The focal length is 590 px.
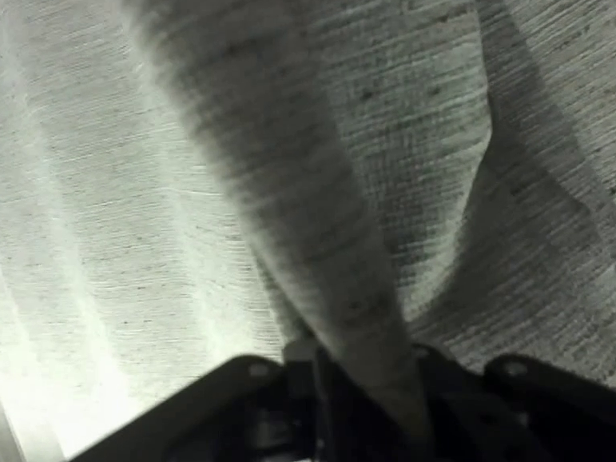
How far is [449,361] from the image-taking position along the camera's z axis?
12.7 cm

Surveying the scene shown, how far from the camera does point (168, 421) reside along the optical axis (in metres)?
0.100

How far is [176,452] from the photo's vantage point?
9.4 cm

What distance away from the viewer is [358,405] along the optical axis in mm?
104

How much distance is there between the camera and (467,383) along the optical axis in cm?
12.1

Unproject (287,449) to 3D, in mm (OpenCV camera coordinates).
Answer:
(-5, 47, 124)

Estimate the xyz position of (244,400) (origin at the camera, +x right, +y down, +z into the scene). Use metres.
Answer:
(-0.012, 0.032, 0.110)

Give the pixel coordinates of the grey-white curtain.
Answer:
[79, 189]

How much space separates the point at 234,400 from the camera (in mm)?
108

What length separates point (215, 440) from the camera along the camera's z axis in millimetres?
104

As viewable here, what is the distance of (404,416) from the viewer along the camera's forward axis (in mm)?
116
